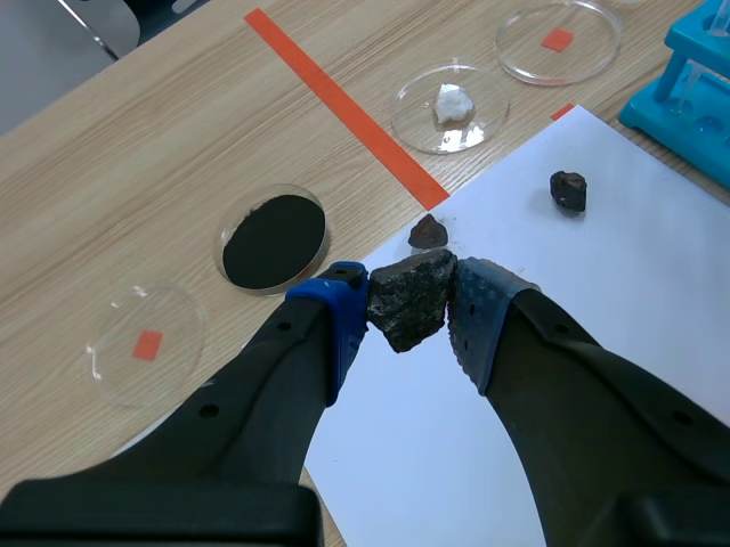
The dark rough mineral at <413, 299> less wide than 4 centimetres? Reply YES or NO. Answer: YES.
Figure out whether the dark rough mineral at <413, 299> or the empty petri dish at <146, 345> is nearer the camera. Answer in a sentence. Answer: Of the two, the empty petri dish at <146, 345> and the dark rough mineral at <413, 299>, the one nearest the camera is the dark rough mineral.
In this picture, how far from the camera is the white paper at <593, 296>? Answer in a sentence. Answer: The distance between the lens and the white paper at <593, 296> is 26.5 centimetres.
